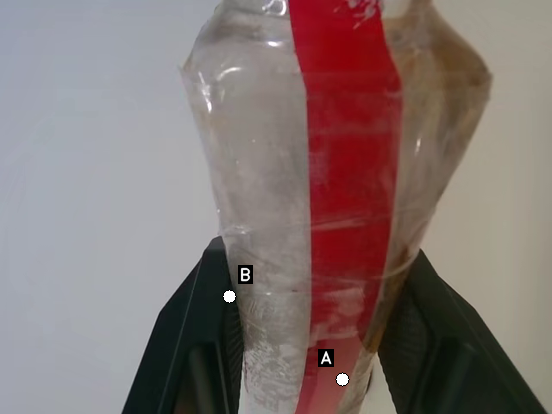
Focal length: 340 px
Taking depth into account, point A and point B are 0.036 metres apart.
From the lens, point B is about 0.066 metres away.
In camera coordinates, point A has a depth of 0.079 metres.
